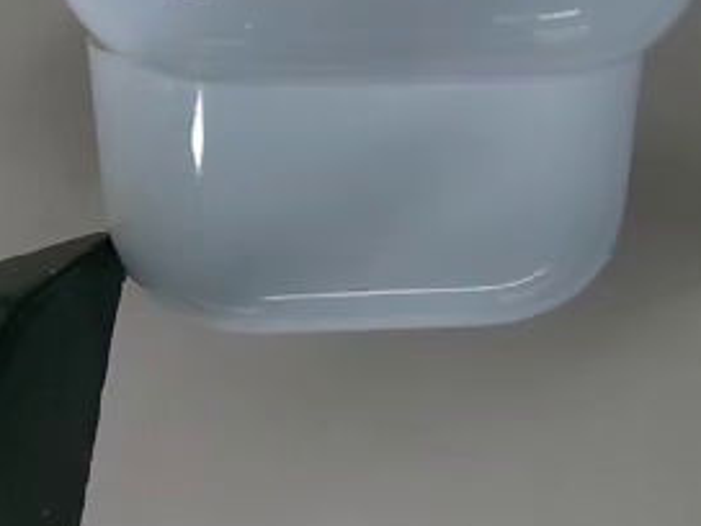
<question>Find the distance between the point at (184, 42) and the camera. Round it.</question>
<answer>about 0.07 meters</answer>
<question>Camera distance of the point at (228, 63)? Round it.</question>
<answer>about 0.07 meters</answer>
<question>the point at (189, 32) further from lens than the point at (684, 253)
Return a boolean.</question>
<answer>false</answer>
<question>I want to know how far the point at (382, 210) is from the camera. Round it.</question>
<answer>about 0.09 meters</answer>
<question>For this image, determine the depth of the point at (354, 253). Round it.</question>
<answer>about 0.09 meters</answer>
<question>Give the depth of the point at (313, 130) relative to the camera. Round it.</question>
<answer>about 0.08 meters</answer>
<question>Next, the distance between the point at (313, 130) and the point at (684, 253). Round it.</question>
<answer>about 0.04 meters</answer>
